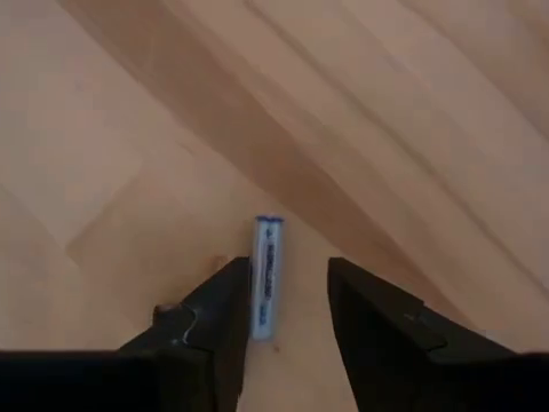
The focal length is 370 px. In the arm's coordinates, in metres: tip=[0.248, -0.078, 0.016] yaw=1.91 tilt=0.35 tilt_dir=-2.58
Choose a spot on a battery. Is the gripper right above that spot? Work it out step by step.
Battery: at (267, 278)
Where the gripper would land: (286, 258)
Error right in the picture: about -0.007 m
Error up in the picture: about -0.007 m
Picture right, in the arm's axes = (cos(yaw), sin(yaw)) = (cos(1.91), sin(1.91)) = (-0.333, 0.943)
Picture up, in the arm's axes = (-sin(yaw), cos(yaw)) = (-0.943, -0.333)
Move = error right * picture right + error up * picture up = -0.007 * (-0.333, 0.943) + (-0.007) * (-0.943, -0.333) = (0.009, -0.004) m
Target = tip + move = (0.248, -0.078) + (0.009, -0.004) = (0.257, -0.082) m
Length of the move = sqrt(0.009^2 + (-0.004)^2) = 0.010 m
Lined up (within 0.02 m)? 0.010 < 0.02, so yes
